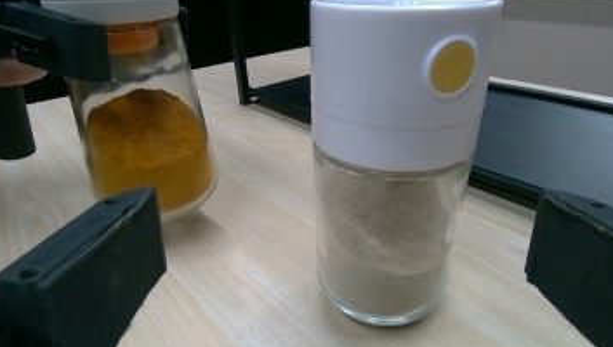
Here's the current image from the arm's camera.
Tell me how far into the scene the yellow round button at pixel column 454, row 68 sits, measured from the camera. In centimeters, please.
11.0
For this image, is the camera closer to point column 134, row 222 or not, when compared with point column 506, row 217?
Yes.
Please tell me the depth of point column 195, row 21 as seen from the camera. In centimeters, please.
133.4
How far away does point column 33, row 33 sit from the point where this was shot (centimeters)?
16.1
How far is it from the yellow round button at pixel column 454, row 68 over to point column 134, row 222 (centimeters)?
9.4
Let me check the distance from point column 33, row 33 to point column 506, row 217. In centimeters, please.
27.5
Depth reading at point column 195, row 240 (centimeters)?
23.5
